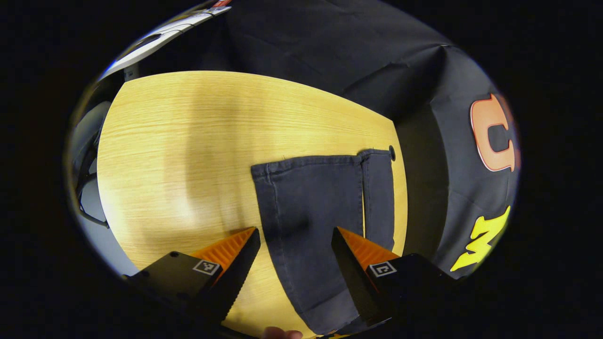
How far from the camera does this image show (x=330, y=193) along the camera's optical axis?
0.195m

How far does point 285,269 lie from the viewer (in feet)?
0.475

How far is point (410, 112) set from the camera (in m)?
0.387

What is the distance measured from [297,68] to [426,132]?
1.707ft

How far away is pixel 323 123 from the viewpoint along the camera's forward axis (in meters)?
0.206

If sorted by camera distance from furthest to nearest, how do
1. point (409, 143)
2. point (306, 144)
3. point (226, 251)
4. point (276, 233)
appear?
point (409, 143) > point (306, 144) > point (276, 233) > point (226, 251)

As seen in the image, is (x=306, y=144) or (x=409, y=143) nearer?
(x=306, y=144)

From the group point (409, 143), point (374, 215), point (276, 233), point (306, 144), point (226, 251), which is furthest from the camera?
point (409, 143)

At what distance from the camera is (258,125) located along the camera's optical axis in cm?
15.0

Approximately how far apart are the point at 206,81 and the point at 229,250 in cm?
18.9

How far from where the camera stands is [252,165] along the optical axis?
14.3cm

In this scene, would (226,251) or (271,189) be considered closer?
(226,251)

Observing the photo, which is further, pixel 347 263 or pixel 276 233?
pixel 276 233

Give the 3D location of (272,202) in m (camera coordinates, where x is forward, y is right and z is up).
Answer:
(0.148, -0.029, -0.034)

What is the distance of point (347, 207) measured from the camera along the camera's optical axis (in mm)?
213

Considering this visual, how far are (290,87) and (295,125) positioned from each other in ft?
0.230

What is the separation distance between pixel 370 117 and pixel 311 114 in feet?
0.666

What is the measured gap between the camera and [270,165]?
14.8 cm

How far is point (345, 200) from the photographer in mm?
212

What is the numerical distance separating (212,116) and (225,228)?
122 millimetres

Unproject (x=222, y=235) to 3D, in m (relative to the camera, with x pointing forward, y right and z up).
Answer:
(0.116, -0.073, -0.066)

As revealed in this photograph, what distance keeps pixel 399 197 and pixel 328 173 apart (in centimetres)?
34.4

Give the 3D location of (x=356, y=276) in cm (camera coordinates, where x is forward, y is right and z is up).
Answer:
(6.9, 3.5, -7.4)
